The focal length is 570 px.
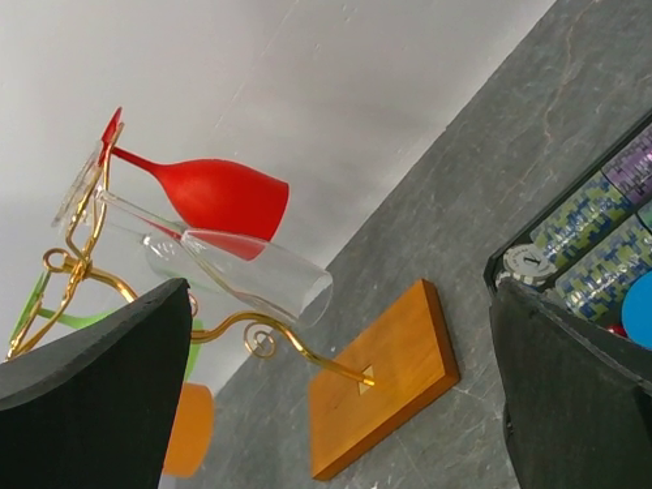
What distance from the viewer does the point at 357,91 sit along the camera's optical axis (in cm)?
69.7

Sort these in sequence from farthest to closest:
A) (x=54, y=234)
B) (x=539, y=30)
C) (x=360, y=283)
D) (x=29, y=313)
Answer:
(x=54, y=234), (x=360, y=283), (x=539, y=30), (x=29, y=313)

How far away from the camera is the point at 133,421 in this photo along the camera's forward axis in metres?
0.109

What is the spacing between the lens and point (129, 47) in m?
0.648

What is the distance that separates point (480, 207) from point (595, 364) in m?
0.508

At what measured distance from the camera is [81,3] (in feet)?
2.015

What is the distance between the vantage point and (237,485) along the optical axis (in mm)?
780

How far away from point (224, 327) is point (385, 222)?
29.0cm

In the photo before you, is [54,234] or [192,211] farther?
[54,234]

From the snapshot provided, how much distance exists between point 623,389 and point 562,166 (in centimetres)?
46.4

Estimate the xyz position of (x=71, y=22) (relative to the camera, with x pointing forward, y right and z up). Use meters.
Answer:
(0.626, -0.283, 0.247)

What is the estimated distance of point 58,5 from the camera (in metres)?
0.614

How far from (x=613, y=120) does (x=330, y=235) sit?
44.5 centimetres

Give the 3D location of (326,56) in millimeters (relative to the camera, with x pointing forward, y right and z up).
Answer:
(668, 1, 225)

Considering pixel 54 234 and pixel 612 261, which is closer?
pixel 612 261

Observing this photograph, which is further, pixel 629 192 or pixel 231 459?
pixel 231 459

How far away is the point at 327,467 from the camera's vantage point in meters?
0.588

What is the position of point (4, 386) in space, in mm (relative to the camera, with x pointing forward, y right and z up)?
(82, -45, -20)

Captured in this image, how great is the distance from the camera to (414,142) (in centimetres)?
73.7

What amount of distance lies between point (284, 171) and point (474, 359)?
1.248ft

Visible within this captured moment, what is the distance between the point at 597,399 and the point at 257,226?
444 millimetres

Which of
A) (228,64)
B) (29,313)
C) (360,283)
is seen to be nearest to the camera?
(29,313)

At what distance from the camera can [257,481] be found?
29.04 inches
